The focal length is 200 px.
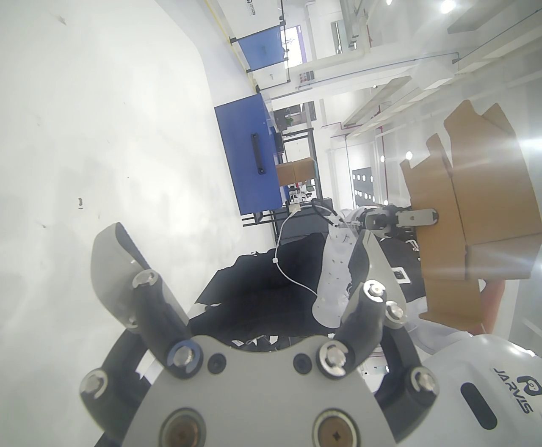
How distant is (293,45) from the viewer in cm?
514.9

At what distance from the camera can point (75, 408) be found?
5.94 inches

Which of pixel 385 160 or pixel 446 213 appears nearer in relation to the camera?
pixel 446 213

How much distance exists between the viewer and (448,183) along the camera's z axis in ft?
0.739

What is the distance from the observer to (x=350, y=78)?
17.157ft

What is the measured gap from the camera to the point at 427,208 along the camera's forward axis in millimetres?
255

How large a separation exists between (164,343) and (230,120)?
753mm

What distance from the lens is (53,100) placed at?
7.10 inches

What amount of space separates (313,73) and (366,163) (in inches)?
133.78

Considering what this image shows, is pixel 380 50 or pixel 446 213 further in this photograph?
pixel 380 50

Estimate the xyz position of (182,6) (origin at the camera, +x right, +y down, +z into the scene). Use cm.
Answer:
(-89.8, -240.6, 206.0)

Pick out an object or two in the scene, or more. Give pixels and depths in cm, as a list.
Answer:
- carton (474, 202): 20.2 cm

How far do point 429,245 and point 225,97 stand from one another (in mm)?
3583

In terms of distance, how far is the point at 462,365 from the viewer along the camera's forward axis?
30.8cm

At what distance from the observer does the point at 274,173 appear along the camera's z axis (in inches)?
28.27

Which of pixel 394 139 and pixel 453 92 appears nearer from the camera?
pixel 453 92

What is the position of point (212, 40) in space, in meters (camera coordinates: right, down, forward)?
(-0.762, -2.747, 2.904)

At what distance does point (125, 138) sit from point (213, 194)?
0.264 m
